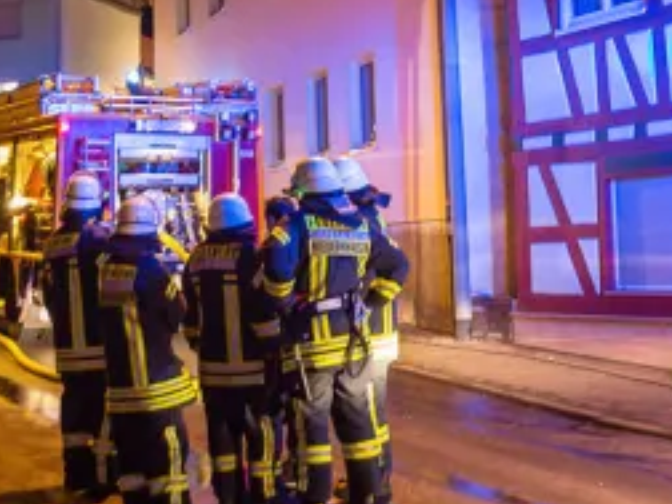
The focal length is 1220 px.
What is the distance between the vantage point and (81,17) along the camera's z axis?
116ft

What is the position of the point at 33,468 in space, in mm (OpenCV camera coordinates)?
(-1895, 1343, 7922)

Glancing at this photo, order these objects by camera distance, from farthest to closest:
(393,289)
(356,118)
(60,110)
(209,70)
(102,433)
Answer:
(209,70), (356,118), (60,110), (102,433), (393,289)

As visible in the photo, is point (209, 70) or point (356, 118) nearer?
point (356, 118)

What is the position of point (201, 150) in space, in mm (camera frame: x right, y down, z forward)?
(-1563, -1186, 14258)

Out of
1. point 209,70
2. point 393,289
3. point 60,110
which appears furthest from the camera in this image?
point 209,70

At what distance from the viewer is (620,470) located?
7.49m

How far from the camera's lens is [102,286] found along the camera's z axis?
6373 millimetres

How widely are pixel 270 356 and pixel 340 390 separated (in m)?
0.52

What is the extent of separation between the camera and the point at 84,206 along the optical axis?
7.37 m

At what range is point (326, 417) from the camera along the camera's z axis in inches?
231

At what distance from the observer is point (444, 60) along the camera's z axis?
13282 millimetres

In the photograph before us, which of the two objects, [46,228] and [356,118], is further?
[356,118]

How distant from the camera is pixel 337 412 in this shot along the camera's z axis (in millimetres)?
5799

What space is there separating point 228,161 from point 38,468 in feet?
22.7

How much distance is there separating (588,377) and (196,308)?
18.5ft

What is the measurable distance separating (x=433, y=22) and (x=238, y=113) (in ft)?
8.78

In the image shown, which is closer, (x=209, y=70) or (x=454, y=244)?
(x=454, y=244)

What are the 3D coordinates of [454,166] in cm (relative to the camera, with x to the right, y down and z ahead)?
(129, -93, 1328)

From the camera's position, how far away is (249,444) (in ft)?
21.3

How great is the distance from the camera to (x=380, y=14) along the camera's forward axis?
17.3 metres

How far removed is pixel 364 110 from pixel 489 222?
12.4 ft

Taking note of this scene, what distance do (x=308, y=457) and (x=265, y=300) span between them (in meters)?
0.77
